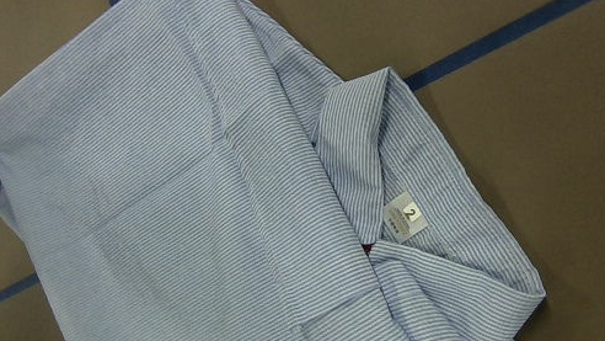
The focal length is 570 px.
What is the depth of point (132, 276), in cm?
44.4
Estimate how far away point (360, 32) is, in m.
0.36
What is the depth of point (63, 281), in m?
0.48
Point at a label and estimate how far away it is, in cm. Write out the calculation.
Location: (403, 218)
Edge pixels: (392, 201), (414, 234)
Size in pixels = √((414 - 392)² + (234 - 201)²) = 40 px
Physical size ≈ 2.4 cm
Depth = focal length · physical size / size in pixels = 570 · 2.4 / 40 = 34.2 cm
